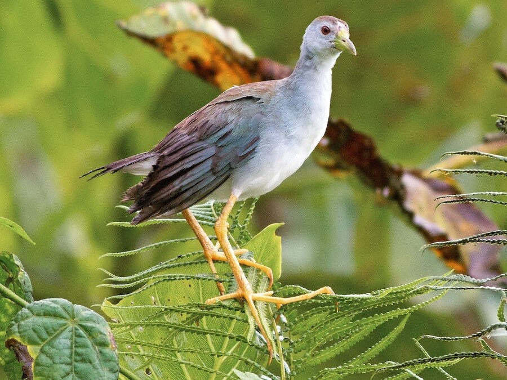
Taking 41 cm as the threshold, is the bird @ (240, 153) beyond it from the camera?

yes

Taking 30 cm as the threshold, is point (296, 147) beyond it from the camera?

yes

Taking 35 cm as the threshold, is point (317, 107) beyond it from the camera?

yes

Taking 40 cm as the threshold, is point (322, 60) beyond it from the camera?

yes

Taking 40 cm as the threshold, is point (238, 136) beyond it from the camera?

yes

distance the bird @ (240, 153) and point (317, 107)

5.8 cm

